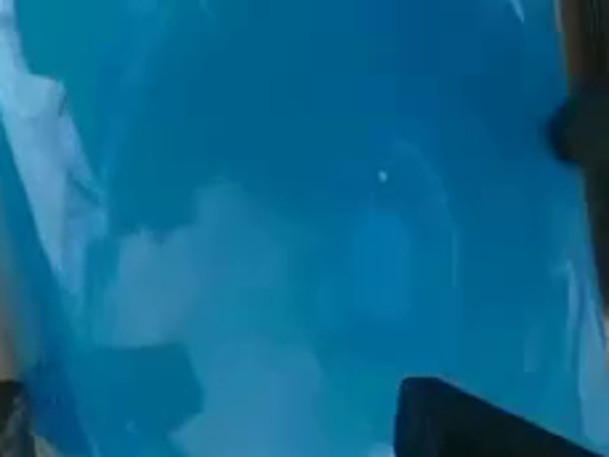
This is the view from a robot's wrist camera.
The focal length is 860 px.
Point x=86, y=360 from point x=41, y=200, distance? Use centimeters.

1.9 cm

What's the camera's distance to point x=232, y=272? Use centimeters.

11.5 cm

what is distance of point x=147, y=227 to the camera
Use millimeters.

104 mm

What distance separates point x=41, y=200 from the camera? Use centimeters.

9.2 cm

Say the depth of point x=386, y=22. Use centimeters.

14.0 cm

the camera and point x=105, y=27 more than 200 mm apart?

No

